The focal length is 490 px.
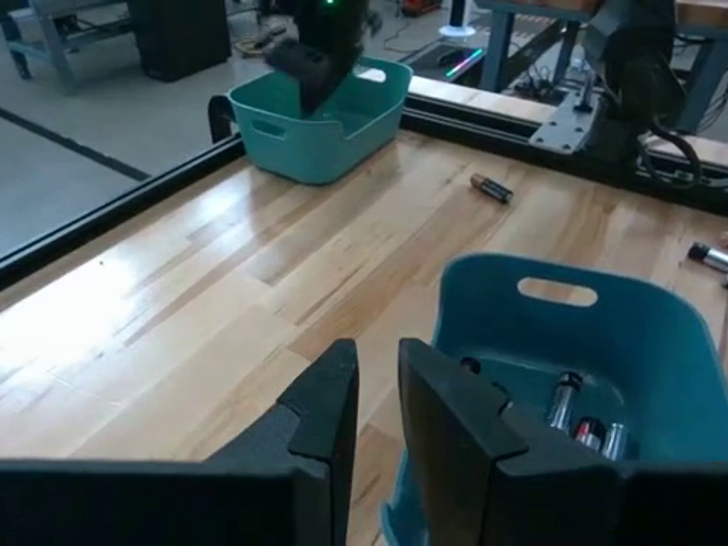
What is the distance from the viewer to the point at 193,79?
10.824 ft

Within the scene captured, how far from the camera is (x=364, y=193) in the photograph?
519 mm

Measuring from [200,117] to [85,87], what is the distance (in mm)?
1012

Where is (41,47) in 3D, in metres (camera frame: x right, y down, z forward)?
(-2.137, -1.493, 3.126)

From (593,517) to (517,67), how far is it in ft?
6.772

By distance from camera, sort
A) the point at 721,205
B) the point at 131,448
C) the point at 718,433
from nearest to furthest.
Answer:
the point at 718,433 < the point at 131,448 < the point at 721,205

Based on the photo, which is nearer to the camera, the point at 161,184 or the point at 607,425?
the point at 607,425

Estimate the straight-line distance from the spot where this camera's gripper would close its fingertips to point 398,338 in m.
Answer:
0.255

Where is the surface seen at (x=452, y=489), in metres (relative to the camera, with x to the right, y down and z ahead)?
(0.013, 0.032, 0.073)

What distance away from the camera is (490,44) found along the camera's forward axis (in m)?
1.599

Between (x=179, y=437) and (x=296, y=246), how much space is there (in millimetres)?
203

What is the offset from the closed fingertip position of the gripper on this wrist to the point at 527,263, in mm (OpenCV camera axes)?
(96, -26, 199)

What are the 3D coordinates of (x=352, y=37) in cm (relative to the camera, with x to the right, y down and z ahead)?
(-1.2, -23.5, 49.1)

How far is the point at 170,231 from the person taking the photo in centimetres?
45.9

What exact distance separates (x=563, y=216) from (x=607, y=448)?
266mm

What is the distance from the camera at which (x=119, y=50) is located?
3.705 m

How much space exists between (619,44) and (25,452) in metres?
0.573

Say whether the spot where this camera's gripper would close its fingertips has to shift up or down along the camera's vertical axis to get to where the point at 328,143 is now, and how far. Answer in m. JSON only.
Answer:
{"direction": "up", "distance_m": 0.149}

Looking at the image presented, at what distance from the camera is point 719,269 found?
0.430 m

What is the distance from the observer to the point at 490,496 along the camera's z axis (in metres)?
0.061

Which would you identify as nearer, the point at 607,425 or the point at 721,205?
the point at 607,425

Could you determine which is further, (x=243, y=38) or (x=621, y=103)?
(x=243, y=38)

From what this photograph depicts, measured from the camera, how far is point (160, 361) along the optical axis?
337 millimetres

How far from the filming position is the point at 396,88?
23.89 inches

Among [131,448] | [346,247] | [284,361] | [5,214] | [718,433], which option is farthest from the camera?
[5,214]

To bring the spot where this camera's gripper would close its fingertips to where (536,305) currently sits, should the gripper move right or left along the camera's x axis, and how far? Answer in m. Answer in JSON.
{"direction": "right", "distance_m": 0.105}

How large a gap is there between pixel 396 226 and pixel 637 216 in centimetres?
23.9
